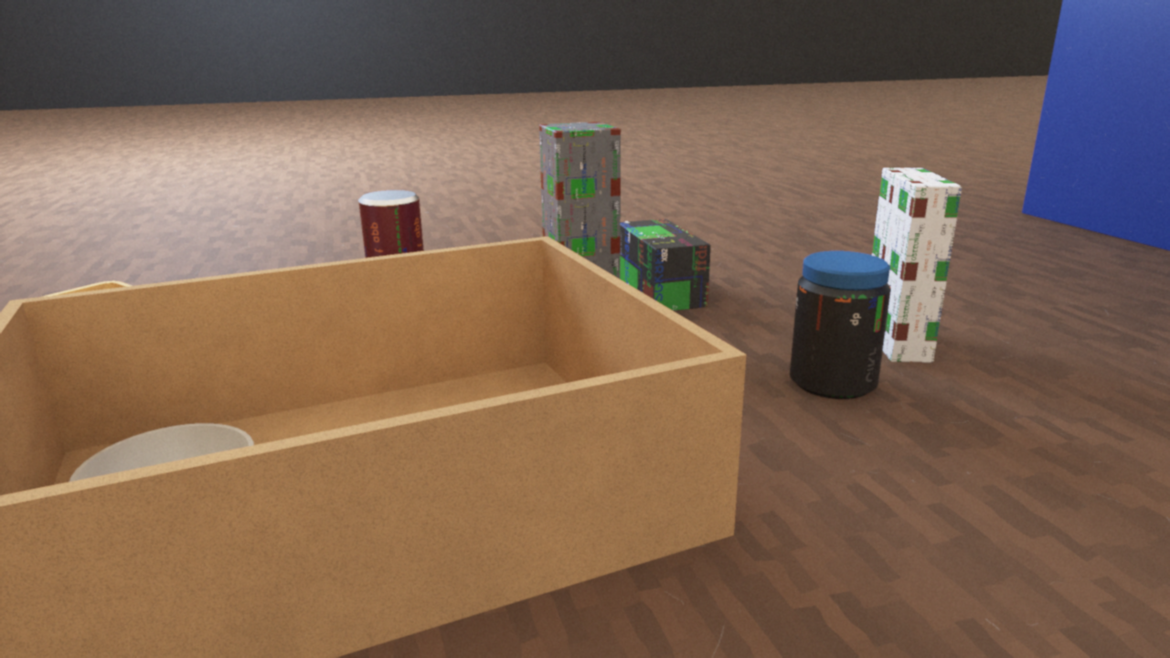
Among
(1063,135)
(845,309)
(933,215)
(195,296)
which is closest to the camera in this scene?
(195,296)

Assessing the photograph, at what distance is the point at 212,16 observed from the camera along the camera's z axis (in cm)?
349.3

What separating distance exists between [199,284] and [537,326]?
27.7 centimetres

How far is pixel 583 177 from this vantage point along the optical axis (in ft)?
2.475

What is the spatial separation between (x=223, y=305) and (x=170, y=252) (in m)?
0.625

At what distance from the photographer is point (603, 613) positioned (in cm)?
41.1

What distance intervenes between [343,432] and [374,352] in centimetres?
30.3

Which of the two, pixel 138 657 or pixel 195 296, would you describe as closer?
pixel 138 657

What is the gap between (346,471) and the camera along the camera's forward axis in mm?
354

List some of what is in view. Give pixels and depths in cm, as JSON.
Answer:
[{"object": "jar", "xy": [840, 323], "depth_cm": 61.7}]

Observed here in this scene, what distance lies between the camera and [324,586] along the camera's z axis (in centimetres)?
36.8

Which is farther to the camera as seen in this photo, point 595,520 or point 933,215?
point 933,215

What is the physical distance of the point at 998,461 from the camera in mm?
550

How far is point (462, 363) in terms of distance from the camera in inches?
26.87

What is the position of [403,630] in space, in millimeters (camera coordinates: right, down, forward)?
(-93, 154, 395)

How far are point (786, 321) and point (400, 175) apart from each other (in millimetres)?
1132

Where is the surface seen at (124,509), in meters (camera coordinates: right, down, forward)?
(-0.190, 0.074, 0.318)

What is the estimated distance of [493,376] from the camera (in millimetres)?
688
